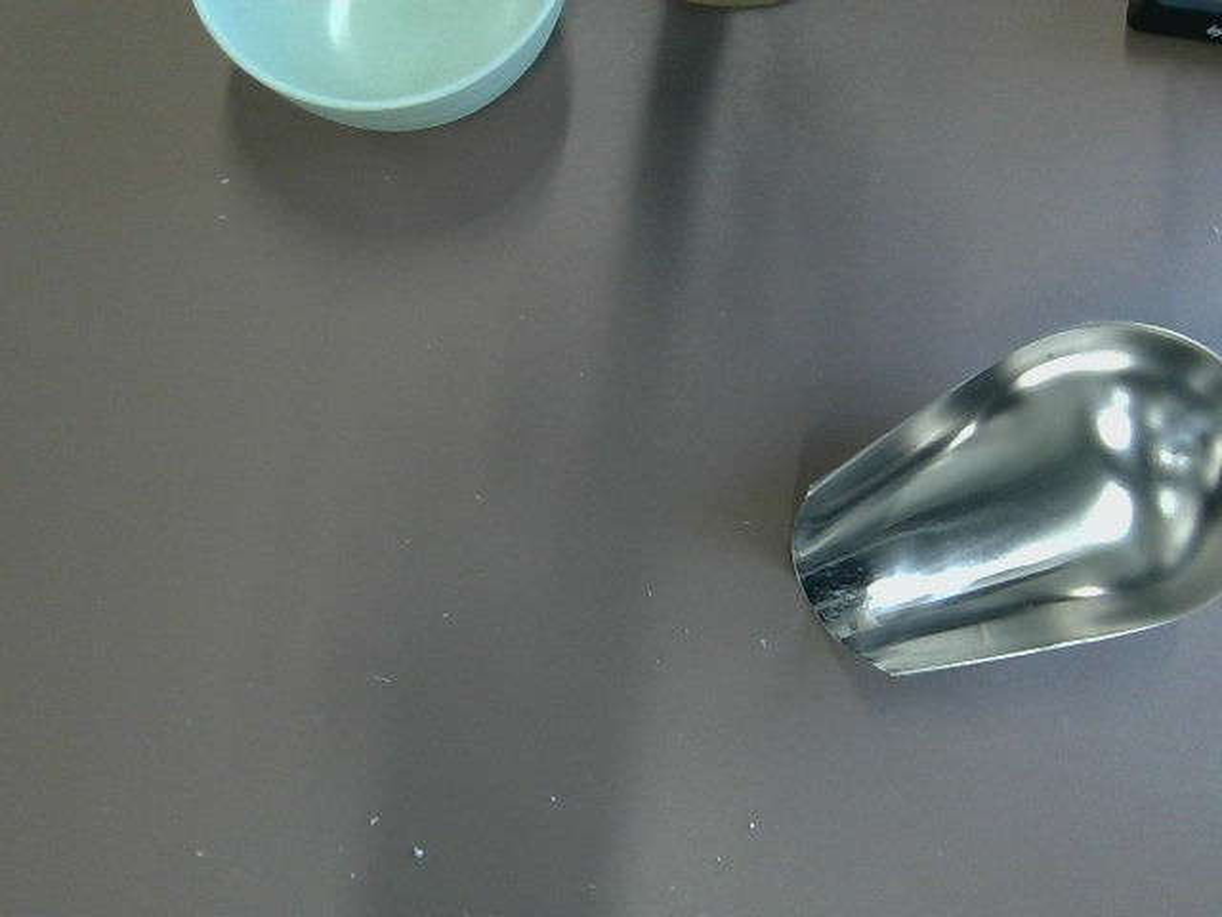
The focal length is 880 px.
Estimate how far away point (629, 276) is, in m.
0.329
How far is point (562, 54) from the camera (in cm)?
33.9
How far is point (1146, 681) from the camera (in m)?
0.307
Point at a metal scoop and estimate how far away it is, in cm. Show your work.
Pixel: (1037, 511)
Edges: (989, 369), (1043, 649)
Span in the image = √((1043 − 989)² + (649 − 369)²) = 285 px
Real span ≈ 9.2 cm
Depth = focal length × real span / span in the image = 880 × 9.2 / 285 = 28.4 cm
